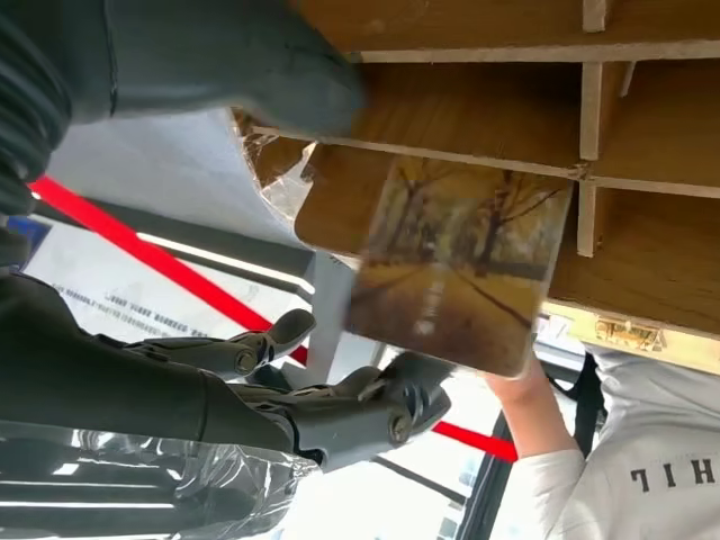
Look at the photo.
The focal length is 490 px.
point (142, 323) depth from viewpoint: 359.3 cm
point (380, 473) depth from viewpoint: 343.0 cm
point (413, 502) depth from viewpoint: 325.4 cm
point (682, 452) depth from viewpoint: 70.3 cm
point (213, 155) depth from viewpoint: 253.8 cm
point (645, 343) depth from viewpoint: 48.1 cm
